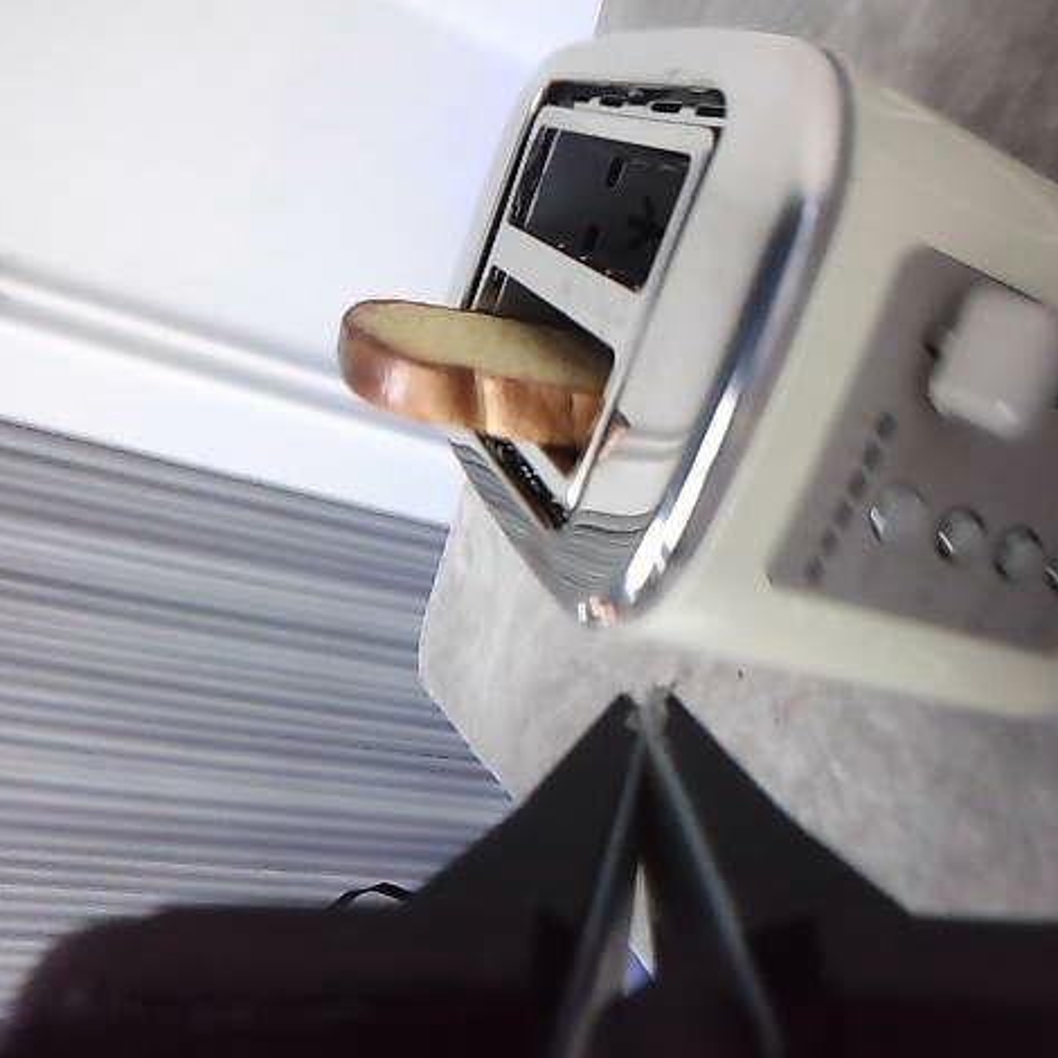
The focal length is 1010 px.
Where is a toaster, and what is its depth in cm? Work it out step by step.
Location: (924, 424)
Edges: (701, 646), (954, 126)
Apparent size = √((954 - 701)² + (646 - 126)²) = 578 px
True size ≈ 13.8 cm
Distance from the camera = focal length × true size / apparent size = 1010 × 13.8 / 578 = 24.1 cm
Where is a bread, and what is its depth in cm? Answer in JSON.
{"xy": [433, 363], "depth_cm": 28.7}
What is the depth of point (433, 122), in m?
1.328
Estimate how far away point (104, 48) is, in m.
1.185
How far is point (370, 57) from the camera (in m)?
1.267
